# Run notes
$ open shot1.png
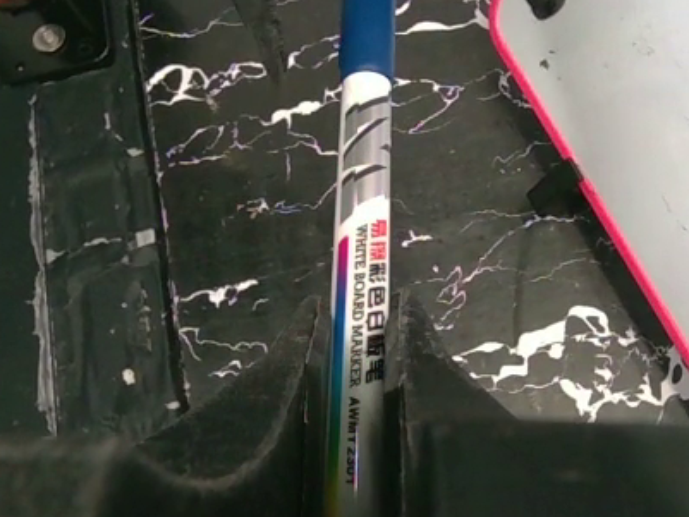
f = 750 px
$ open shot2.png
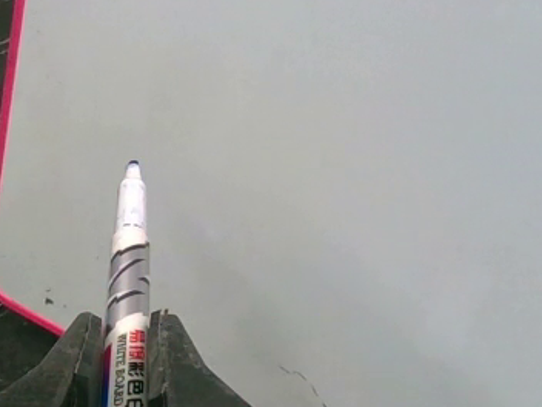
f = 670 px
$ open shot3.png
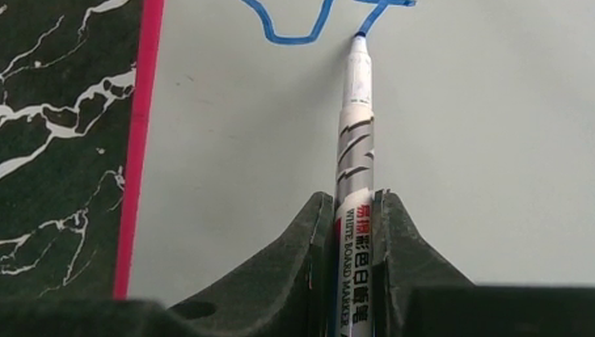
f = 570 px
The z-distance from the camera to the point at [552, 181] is 8.8 inches.
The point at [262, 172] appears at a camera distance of 9.2 inches.
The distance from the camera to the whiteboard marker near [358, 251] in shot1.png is 5.2 inches.
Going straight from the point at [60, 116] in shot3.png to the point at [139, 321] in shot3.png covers 13.0 inches.
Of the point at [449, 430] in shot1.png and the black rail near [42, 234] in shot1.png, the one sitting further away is the black rail near [42, 234] in shot1.png.
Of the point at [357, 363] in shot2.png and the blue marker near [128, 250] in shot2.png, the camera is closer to the blue marker near [128, 250] in shot2.png.
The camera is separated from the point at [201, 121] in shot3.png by 8.6 inches.
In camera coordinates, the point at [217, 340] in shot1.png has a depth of 15.5 inches.
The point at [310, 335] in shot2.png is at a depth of 13.4 inches.
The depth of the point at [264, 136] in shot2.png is 12.5 inches.
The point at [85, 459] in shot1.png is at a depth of 1.4 inches.
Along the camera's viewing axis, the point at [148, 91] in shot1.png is 17.5 inches out.
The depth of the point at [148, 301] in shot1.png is 16.0 inches.
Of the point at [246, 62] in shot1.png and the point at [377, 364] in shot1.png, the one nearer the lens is the point at [377, 364] in shot1.png.
